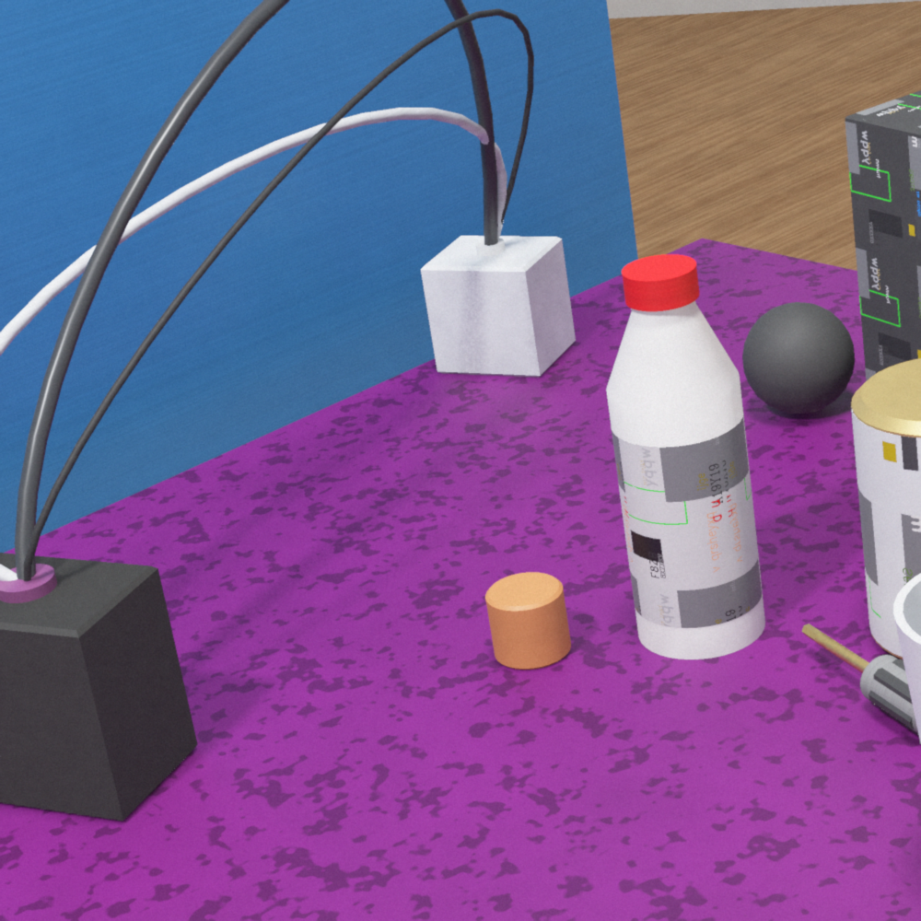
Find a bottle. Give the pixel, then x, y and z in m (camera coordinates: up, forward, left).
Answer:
(682, 471), at (-0.004, 0.926, -0.090)

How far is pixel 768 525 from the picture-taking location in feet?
3.497

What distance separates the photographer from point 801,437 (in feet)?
3.769

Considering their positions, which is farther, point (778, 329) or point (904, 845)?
point (778, 329)

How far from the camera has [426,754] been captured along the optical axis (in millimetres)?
924

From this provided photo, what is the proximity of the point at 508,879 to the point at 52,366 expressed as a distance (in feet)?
0.914

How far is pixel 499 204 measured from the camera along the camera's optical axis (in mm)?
1262

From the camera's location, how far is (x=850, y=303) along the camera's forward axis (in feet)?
4.283

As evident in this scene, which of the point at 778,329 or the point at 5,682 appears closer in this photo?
the point at 5,682

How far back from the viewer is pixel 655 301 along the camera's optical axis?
0.910 m

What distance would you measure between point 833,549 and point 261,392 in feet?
1.397

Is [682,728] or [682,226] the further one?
[682,226]

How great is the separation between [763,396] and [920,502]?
27.5cm

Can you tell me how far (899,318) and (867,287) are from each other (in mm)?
24

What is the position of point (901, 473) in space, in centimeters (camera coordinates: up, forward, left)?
(-0.5, 89.1, -17.1)

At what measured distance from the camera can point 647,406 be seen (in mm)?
919

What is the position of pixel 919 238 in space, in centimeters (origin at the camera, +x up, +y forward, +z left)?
(10.2, 105.2, -21.0)

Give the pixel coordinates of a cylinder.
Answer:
[528, 621]

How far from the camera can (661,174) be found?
11.884 ft
